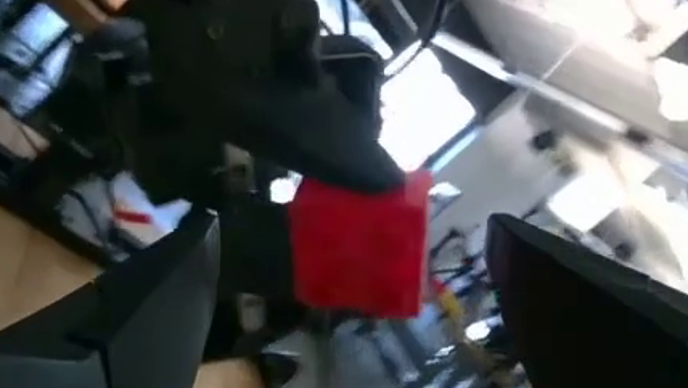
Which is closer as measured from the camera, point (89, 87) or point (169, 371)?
point (169, 371)

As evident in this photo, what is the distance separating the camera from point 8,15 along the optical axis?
97.15 inches

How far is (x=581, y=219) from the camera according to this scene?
16.156ft

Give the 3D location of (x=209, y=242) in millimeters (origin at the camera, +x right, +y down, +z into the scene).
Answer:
(-25, 9, 95)

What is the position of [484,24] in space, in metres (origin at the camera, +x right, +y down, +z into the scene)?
(1.354, -1.629, 4.995)

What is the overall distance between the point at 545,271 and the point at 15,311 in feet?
1.543

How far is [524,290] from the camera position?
9.4cm

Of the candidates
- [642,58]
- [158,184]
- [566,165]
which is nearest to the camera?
[158,184]

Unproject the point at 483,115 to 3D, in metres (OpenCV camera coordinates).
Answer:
(1.326, -0.759, 5.028)

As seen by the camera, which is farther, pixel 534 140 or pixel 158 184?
pixel 534 140

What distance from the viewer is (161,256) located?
0.083m

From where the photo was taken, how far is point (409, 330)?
12.688 feet

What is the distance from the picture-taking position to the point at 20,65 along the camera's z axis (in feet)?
7.658

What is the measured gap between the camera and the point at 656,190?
431.7 cm

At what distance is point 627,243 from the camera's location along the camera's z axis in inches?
193.22

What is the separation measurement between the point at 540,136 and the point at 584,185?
0.600m

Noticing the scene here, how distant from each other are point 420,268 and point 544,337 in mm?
41

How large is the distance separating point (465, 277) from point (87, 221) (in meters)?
3.831

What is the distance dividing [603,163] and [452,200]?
4.979 ft

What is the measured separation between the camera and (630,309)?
0.069 m

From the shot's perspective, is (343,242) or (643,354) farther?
(343,242)

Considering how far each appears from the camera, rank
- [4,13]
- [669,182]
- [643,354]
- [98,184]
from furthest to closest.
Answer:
[669,182]
[4,13]
[98,184]
[643,354]

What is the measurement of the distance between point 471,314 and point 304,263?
378.9 cm
